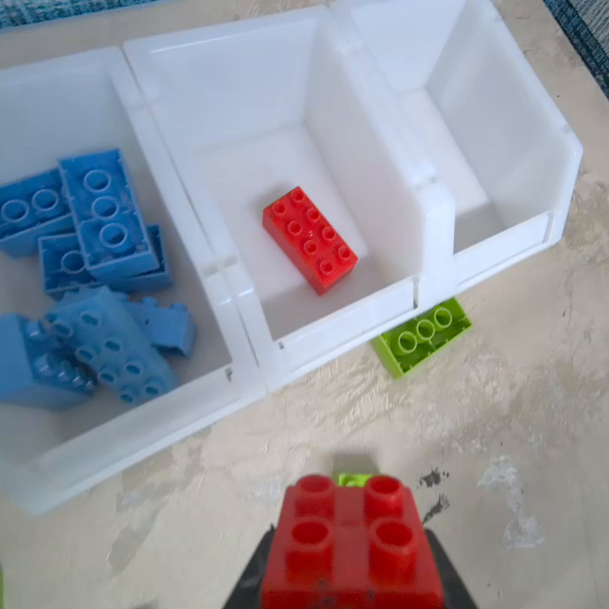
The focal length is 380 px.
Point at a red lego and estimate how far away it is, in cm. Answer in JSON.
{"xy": [309, 242], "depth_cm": 24.7}
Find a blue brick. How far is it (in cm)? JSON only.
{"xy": [26, 369], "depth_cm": 16.1}
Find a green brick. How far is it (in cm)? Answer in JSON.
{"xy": [419, 338], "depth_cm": 25.7}
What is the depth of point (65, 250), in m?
0.22
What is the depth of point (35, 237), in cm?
21.7
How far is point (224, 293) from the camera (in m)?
0.17
